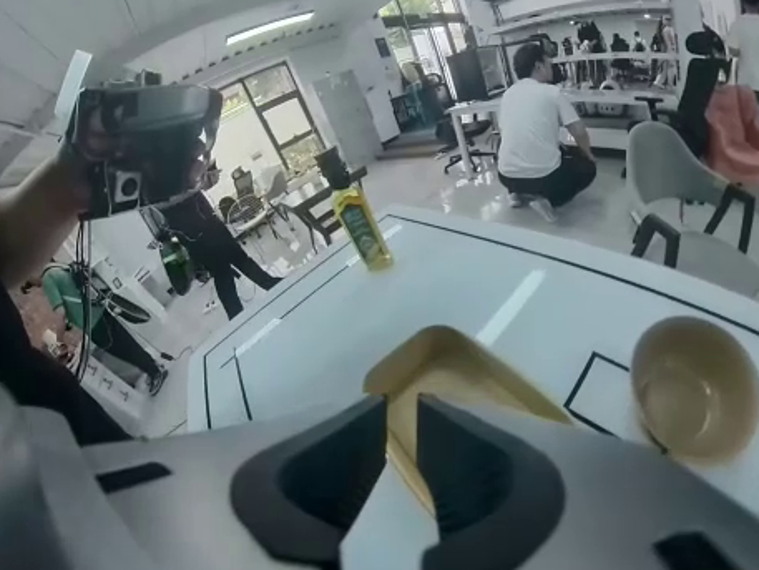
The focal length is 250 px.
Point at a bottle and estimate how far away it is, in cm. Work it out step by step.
Pixel: (352, 210)
Edges: (324, 154), (381, 268)
Apparent size = √((381 − 324)² + (268 − 154)²) = 127 px
Actual size ≈ 20.3 cm
Distance from the camera = focal length × actual size ÷ apparent size = 250 × 20.3 ÷ 127 = 40.0 cm
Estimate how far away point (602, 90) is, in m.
1.92
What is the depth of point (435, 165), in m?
3.37
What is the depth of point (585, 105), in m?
2.30
